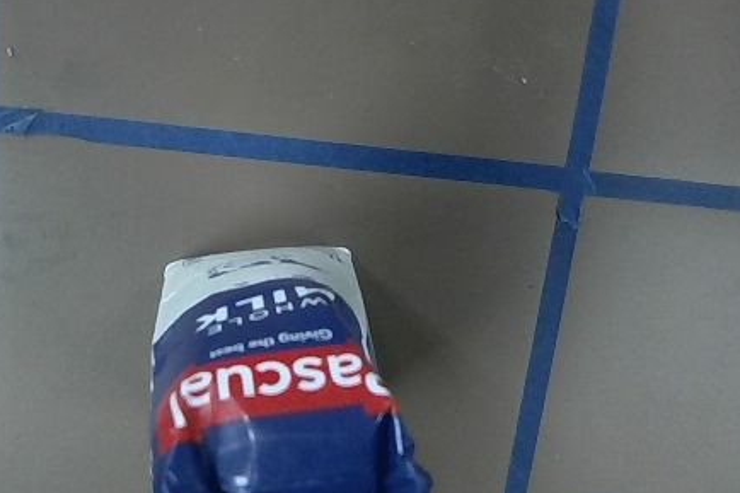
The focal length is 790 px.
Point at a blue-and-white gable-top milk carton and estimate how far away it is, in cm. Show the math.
Pixel: (275, 398)
Edges: (151, 448), (414, 444)
Span in pixels = sqrt((414 - 151)^2 + (448 - 444)^2) = 263 px
Real span ≈ 5.1 cm
Distance = focal length * real span / span in pixels = 790 * 5.1 / 263 = 15.3 cm
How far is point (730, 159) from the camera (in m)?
0.31
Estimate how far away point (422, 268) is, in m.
0.32
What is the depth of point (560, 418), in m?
0.33
